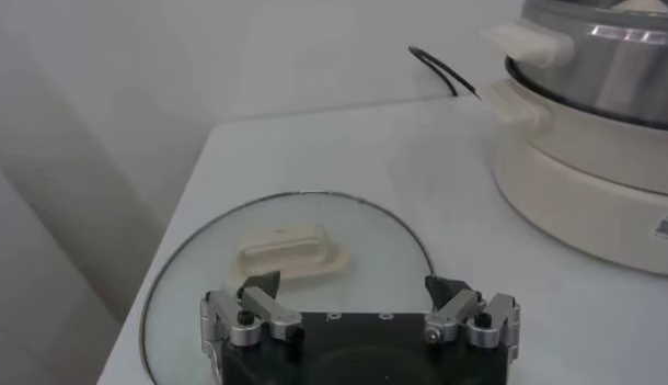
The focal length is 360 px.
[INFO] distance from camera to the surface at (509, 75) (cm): 37.1
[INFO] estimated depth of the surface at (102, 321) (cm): 71.1
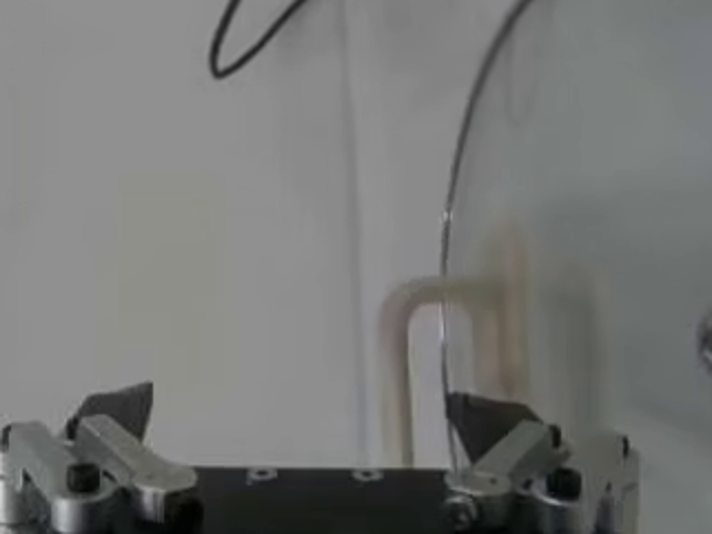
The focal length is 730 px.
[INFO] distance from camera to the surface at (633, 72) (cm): 21.0
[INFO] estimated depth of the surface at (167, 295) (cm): 59.8
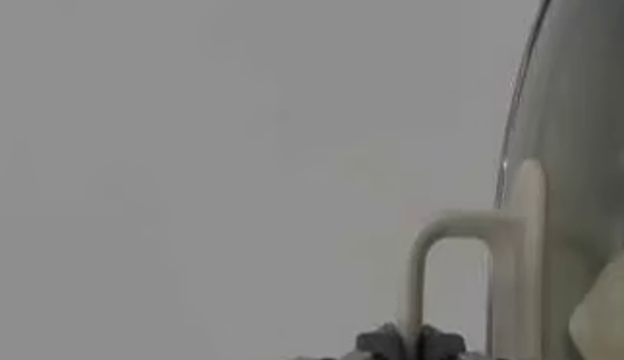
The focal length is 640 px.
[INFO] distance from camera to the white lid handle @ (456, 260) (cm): 48.5
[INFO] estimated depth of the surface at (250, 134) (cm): 50.0
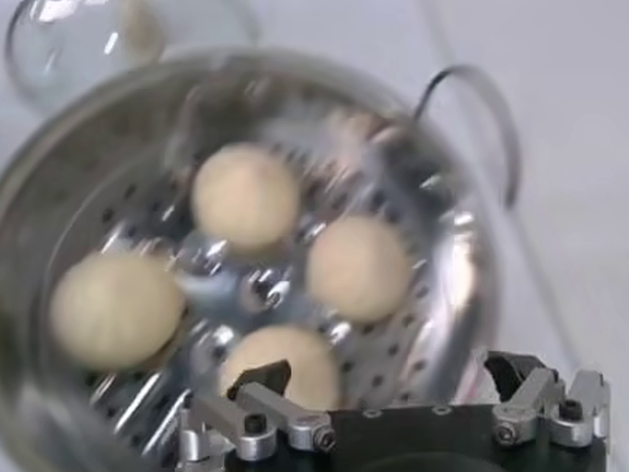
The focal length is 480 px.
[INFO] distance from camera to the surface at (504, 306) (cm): 51.8
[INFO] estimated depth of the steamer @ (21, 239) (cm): 30.5
